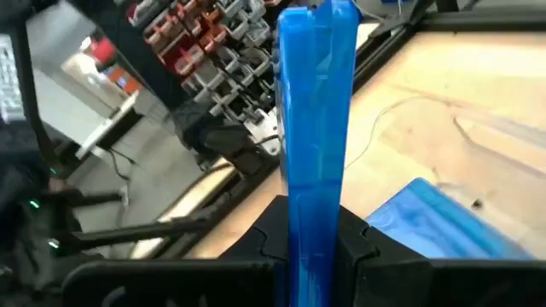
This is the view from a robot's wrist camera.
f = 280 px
- Pick the nearer of the spot at pixel [475, 132] and the spot at pixel [113, 69].
[A] the spot at pixel [113, 69]
[B] the spot at pixel [475, 132]
- [B] the spot at pixel [475, 132]
- In three-dimensional space, how far apart are the spot at pixel [195, 275] and the spot at pixel [450, 93]?
[A] 61.6 centimeters
[B] 39.5 centimeters
[C] 96.1 centimeters
[D] 25.4 centimeters
- [B] 39.5 centimeters
- For the log: distance between the spot at pixel [134, 239] and the spot at pixel [454, 78]?
[A] 51.4 centimeters
[B] 36.2 centimeters
[C] 72.9 centimeters
- [A] 51.4 centimeters
- Is it the case that the spot at pixel [450, 93] lies farther from the camera than the spot at pixel [200, 26]?
[A] Yes
[B] No
- [B] No
- Is the distance from the camera to the spot at pixel [195, 275] greater than the distance to the spot at pixel [454, 78]?
[A] No
[B] Yes
- [A] No
- What depth does the camera see the spot at pixel [134, 239] at?
[A] 29.9 centimeters
[B] 43.6 centimeters
- [B] 43.6 centimeters
- How much distance lies between the spot at pixel [475, 132] and the spot at pixel [200, 26], point to point?
[A] 183.8 centimeters
[B] 95.8 centimeters
- [A] 183.8 centimeters
